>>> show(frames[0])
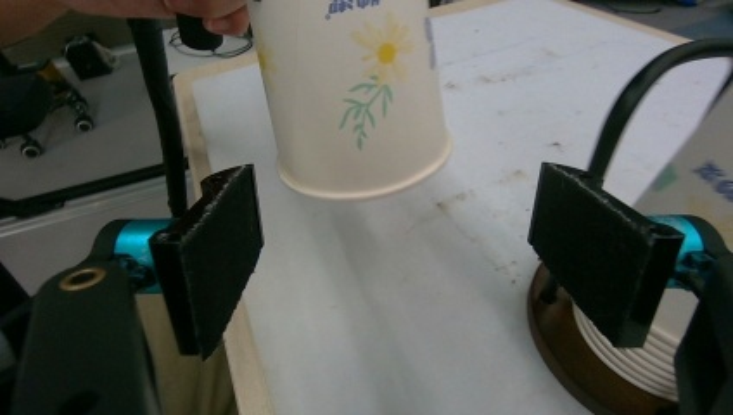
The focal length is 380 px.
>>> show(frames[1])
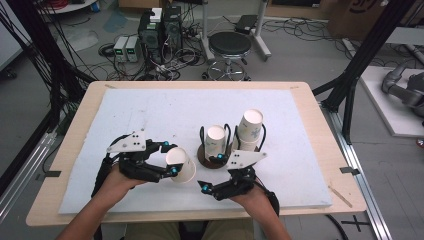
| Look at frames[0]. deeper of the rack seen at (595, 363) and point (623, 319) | The rack seen at (595, 363). |
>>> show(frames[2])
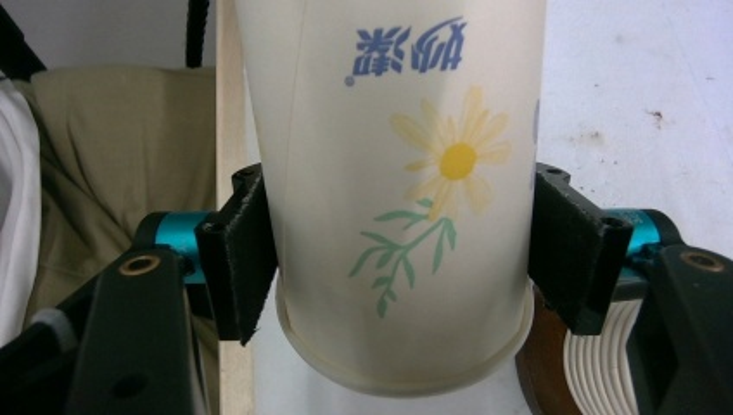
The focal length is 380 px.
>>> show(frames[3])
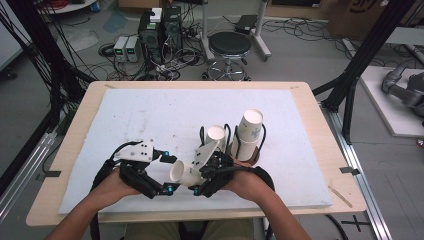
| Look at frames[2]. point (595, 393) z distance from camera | 156 mm. |
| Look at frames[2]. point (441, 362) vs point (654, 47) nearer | Point (441, 362). |
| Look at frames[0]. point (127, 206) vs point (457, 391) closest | Point (457, 391). |
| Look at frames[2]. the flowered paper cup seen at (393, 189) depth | 72 mm. |
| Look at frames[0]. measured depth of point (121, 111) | 1797 mm. |
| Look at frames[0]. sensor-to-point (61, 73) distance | 2069 mm. |
